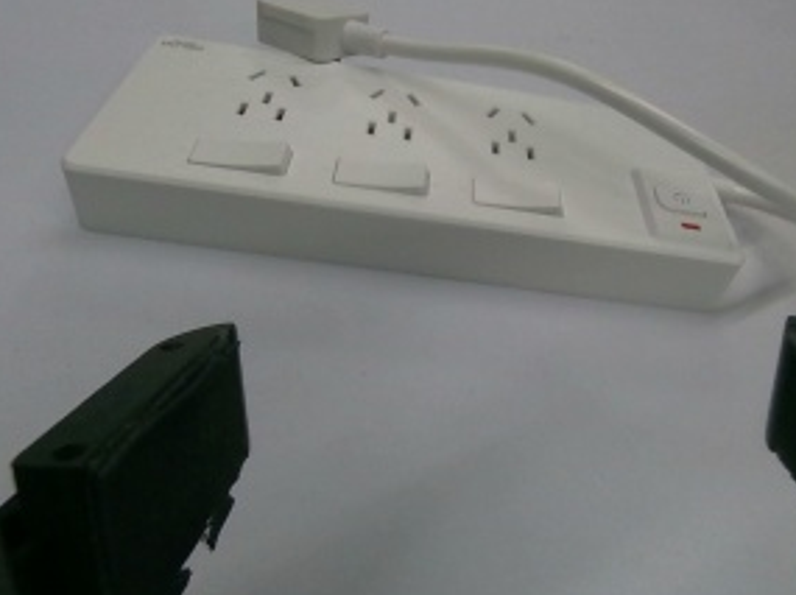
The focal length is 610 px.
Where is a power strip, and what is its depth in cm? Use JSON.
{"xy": [258, 152], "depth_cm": 18.8}
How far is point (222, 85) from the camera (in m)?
0.21
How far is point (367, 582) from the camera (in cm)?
13.6
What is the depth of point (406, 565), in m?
0.14
